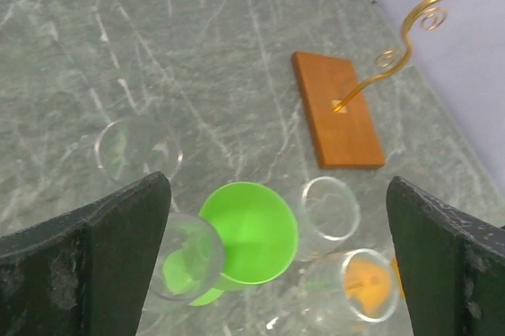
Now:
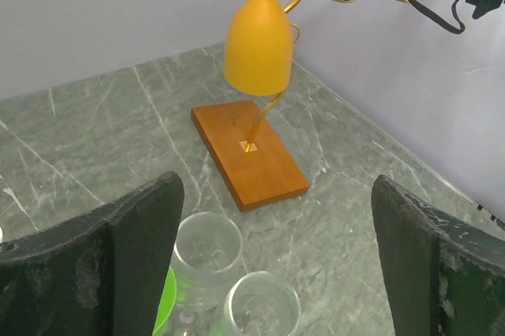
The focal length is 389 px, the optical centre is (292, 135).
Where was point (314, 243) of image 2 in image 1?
[376, 219]
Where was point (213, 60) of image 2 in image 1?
[320, 5]
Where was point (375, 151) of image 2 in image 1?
[447, 148]
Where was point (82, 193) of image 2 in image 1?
[184, 106]
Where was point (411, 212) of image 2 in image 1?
on the gripper
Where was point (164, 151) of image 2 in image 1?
[261, 87]
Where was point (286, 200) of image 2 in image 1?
[361, 170]
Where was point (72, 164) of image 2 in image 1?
[179, 73]
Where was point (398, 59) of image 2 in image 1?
[504, 65]
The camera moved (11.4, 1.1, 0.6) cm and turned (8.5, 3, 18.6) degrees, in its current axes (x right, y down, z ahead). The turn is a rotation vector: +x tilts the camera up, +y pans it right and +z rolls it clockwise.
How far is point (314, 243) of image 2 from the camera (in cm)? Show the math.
In image 1: (376, 219)
Lens distortion: small
Without the rotation = (376, 219) rotated by (-8.5, -3, -18.6) degrees = (390, 250)
Disparity in x = 390 - 314 = 76 px
Pixels from centre = 390 - 292 = 98 px
Depth = (focal length * move right - pixels from centre * move ahead) / disparity = (389 * 11.4 - 98 * 0.6) / 76 = (4434.6 - 58.8) / 76 = 4375.8 / 76 = 57.6 cm
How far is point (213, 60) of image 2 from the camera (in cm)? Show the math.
In image 1: (320, 5)
Lens distortion: small
Without the rotation = (320, 5) rotated by (-8.5, -3, -18.6) degrees = (267, 67)
Disparity in x = 267 - 213 = 54 px
Pixels from centre = 267 - 292 = -25 px
Depth = (focal length * move right - pixels from centre * move ahead) / disparity = (389 * 11.4 - (-25) * 0.6) / 54 = (4434.6 - (-15)) / 54 = 4449.6 / 54 = 82.4 cm
